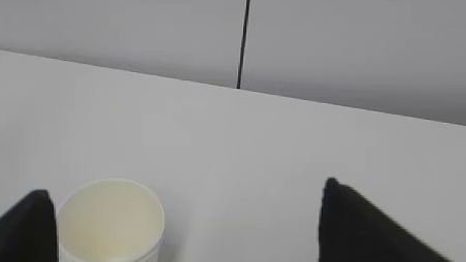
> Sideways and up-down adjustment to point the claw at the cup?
left by 5.9 centimeters, down by 19.7 centimeters
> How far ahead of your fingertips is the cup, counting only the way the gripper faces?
22.8 centimeters
